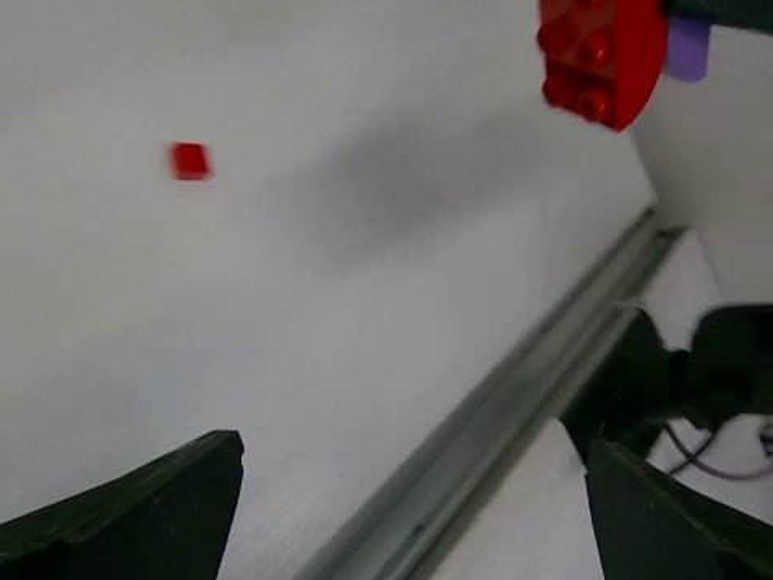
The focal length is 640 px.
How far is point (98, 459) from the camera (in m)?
0.28
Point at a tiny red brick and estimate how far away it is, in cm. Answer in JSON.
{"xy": [188, 156], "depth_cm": 32.4}
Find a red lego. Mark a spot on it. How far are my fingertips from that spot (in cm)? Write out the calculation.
Where the fingertips would meet: at (409, 451), depth ≈ 14.9 cm
Red lego: at (603, 33), depth ≈ 16.6 cm
Forward = object depth - fingertip depth = 16.6 - 14.9 = 1.7 cm
Right of the fingertips ≈ 5.0 cm
Down from the fingertips ≈ -10.8 cm
Total distance = √(forward² + right² + down²) = √(1.7² + 5.0² + (-10.8)²) = 12.0 cm
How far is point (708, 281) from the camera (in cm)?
76.9
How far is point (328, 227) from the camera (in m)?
0.39
